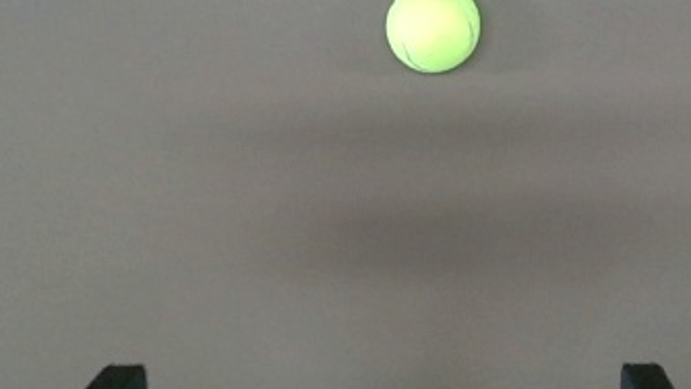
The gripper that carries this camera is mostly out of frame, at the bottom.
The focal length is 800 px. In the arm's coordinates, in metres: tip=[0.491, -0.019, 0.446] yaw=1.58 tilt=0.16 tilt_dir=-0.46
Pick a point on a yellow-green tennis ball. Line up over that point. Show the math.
Yellow-green tennis ball: at (433, 25)
Going straight down, the gripper lands at: (466, 31)
Offset right in the picture ≈ -0.023 m
Offset up in the picture ≈ 0.005 m
Picture right, in the arm's axes = (cos(yaw), sin(yaw)) = (cos(1.58), sin(1.58)) = (-0.009, 1.000)
Picture up, in the arm's axes = (-sin(yaw), cos(yaw)) = (-1.000, -0.009)
Move = offset right * picture right + offset up * picture up = -0.023 * (-0.009, 1.000) + 0.005 * (-1.000, -0.009) = (-0.005, -0.023) m
Goal = tip + move = (0.491, -0.019) + (-0.005, -0.023) = (0.486, -0.042) m
Length of the move = sqrt((-0.005)^2 + (-0.023)^2) = 0.024 m
Lined up to begin with (within 0.02 m)? 0.024 >= 0.02, so no
